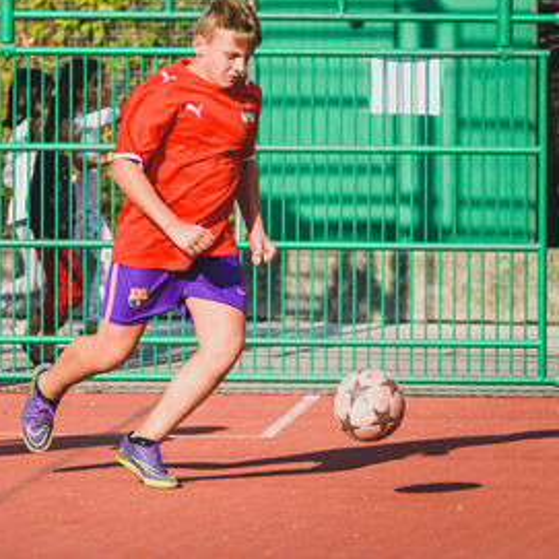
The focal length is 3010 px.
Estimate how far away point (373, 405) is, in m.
11.448
